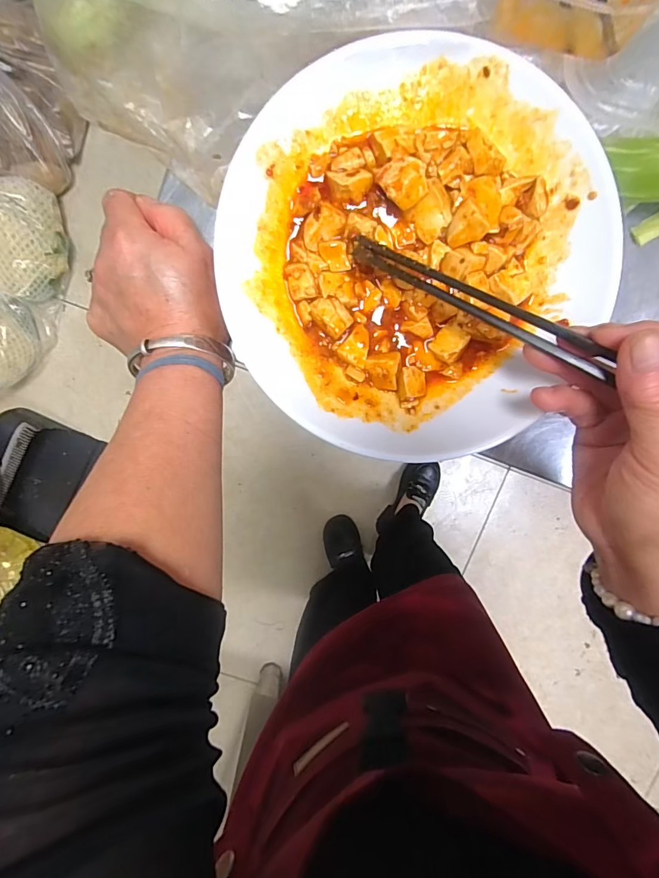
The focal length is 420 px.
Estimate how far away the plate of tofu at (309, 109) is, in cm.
23.3
